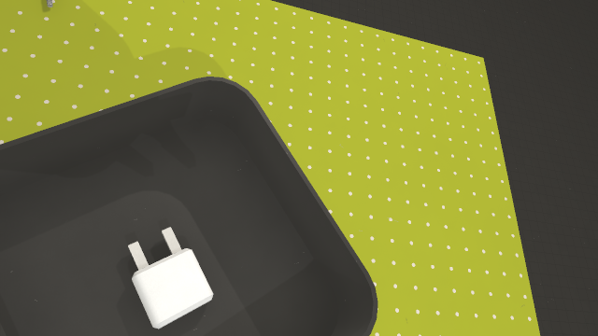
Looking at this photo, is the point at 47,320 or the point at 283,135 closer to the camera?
the point at 47,320

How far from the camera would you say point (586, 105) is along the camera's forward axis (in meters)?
1.936

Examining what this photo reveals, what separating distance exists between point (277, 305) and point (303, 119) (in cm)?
15.5

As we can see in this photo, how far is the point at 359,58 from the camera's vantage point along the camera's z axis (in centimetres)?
40.8

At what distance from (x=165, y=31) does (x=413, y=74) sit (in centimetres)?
24.0

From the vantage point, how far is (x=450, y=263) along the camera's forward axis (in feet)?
1.141

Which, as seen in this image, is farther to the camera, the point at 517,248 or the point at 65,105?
the point at 517,248

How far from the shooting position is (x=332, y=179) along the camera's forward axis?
344 millimetres

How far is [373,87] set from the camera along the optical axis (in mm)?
399

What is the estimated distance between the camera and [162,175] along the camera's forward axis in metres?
0.297

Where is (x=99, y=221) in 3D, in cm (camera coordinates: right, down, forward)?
(-13.0, 3.5, 27.2)

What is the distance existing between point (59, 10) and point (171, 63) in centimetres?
9.3

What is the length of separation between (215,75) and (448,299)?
0.264 metres

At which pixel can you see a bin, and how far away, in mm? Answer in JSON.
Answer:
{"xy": [185, 185], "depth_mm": 299}

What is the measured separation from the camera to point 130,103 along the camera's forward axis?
0.254m

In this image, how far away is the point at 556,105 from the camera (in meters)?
1.865

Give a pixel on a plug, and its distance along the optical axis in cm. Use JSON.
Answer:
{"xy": [169, 283], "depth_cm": 25.7}

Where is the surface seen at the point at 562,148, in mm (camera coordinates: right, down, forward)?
(1110, -81, 1758)

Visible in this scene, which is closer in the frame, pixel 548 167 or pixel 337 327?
pixel 337 327
